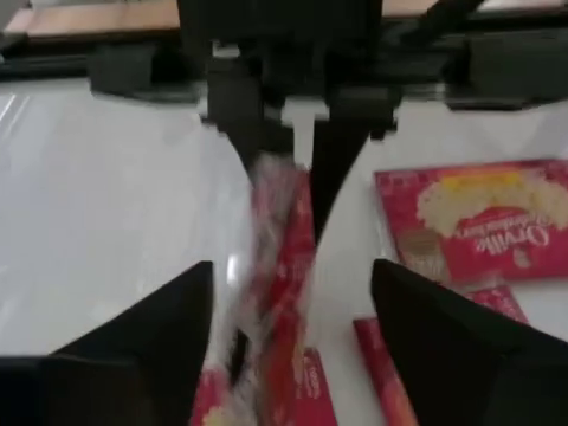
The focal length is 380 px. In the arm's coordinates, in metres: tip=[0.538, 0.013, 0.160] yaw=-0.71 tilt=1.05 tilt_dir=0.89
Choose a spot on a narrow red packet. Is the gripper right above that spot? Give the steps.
Narrow red packet: at (491, 220)
Spot straight below the gripper: (293, 411)
Offset right in the picture ≈ 0.155 m
Offset up in the picture ≈ 0.124 m
Picture right, in the arm's axes = (cos(yaw), sin(yaw)) = (cos(-0.71), sin(-0.71)) = (0.758, -0.652)
Picture up, in the arm's axes = (-sin(yaw), cos(yaw)) = (0.652, 0.758)
Move = offset right × picture right + offset up × picture up = 0.155 × (0.758, -0.652) + 0.124 × (0.652, 0.758) = (0.198, -0.007) m
New position = tip + move = (0.538, 0.013) + (0.198, -0.007) = (0.736, 0.006) m
Length of the move = √(0.198² + (-0.007)²) = 0.198 m
Lined up (within 0.02 m)? 0.198 ≥ 0.02, so no
